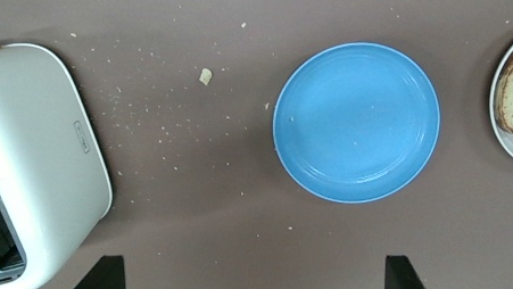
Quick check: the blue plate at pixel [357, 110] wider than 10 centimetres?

yes

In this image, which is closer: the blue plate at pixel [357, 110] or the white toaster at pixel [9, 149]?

the white toaster

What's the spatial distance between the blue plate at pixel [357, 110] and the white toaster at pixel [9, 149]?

36.1 centimetres

